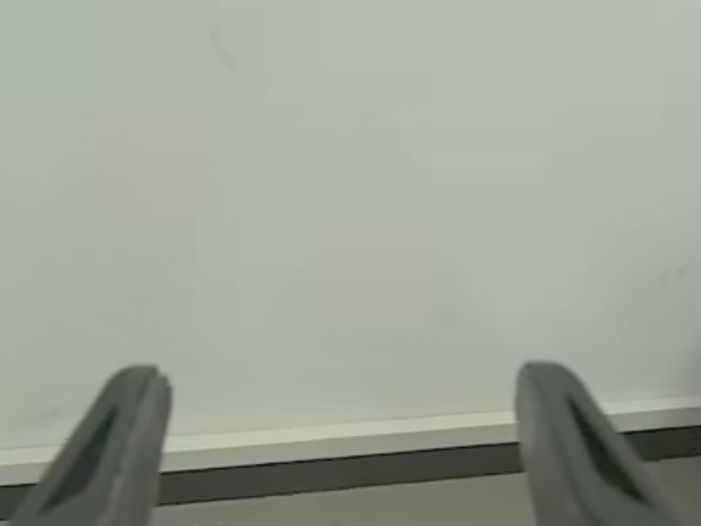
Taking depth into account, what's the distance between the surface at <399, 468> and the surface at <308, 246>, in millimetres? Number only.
239
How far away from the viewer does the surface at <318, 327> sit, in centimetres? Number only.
62.7
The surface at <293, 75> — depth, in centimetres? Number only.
51.9
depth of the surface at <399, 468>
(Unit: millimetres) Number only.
720
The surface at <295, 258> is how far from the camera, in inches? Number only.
23.2
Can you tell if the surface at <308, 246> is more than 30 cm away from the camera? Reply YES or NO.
YES.
